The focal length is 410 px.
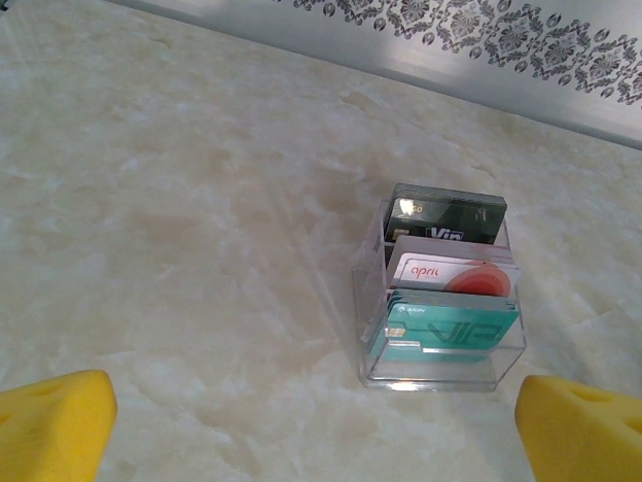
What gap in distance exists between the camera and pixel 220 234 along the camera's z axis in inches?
12.46

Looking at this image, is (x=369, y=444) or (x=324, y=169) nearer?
(x=369, y=444)

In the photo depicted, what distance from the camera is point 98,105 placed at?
1.171ft

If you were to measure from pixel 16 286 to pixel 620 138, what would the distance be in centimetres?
69.2

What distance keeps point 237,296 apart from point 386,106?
28.2 cm

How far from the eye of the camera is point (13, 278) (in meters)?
0.261

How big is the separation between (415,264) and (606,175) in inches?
14.53

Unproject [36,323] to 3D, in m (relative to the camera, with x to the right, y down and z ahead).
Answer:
(-0.180, 0.053, 0.249)

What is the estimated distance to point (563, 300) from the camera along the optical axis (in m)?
0.365

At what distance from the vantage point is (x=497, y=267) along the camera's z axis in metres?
0.275

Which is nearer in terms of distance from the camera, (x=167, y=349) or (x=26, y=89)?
(x=167, y=349)

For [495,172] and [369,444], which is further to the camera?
[495,172]

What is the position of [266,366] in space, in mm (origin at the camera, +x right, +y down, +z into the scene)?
(-36, 84, 271)

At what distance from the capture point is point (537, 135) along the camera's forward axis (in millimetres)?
496

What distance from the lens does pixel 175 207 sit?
32.0cm

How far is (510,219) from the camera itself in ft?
1.328

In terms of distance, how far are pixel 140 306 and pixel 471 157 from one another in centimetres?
36.0
